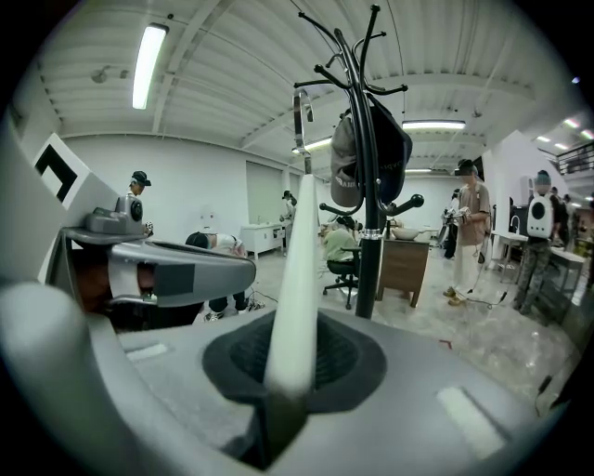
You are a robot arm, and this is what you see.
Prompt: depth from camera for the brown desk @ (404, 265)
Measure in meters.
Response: 1.281 meters.

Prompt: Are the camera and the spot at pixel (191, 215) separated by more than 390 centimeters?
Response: Nope.

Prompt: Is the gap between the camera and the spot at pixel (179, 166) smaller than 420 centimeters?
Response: Yep.

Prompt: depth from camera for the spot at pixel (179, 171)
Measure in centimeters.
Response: 213.0 centimeters.

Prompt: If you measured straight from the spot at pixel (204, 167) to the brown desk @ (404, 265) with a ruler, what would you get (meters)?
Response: 3.845 meters.

